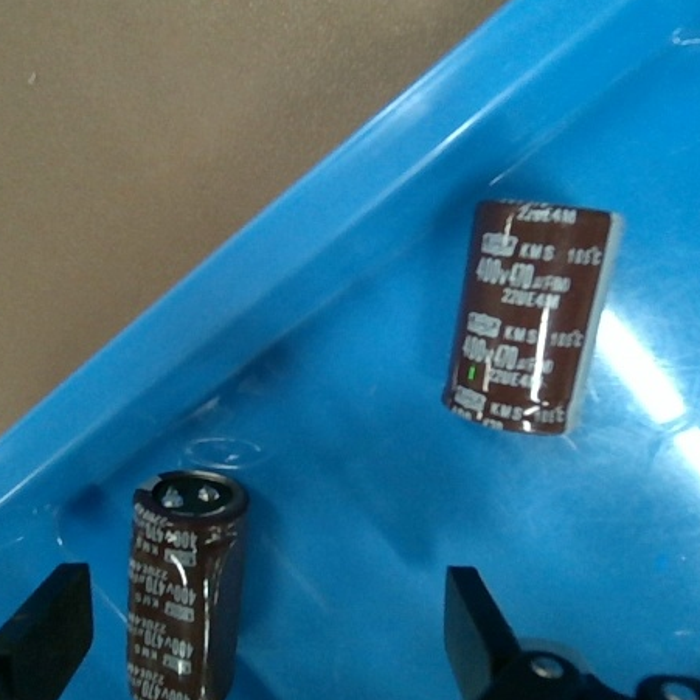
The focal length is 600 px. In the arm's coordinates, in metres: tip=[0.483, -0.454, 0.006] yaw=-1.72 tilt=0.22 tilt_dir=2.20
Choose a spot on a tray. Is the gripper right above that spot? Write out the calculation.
Tray: pixel (317, 303)
Where the gripper would land: (276, 575)
Error right in the image ≈ 0.013 m
Error up in the image ≈ 0.080 m
Image right, in the arm's axes = (cos(yaw), sin(yaw)) = (cos(-1.72), sin(-1.72)) = (-0.149, -0.989)
Image up, in the arm's axes = (-sin(yaw), cos(yaw)) = (0.989, -0.149)
Move = error right * image right + error up * image up = 0.013 * (-0.149, -0.989) + 0.080 * (0.989, -0.149) = (0.077, -0.025) m
New position = tip + move = (0.483, -0.454) + (0.077, -0.025) = (0.560, -0.479) m
Distance to move = sqrt(0.077^2 + (-0.025)^2) = 0.081 m
Lined up (within 0.02 m)? 0.081 >= 0.02, so no
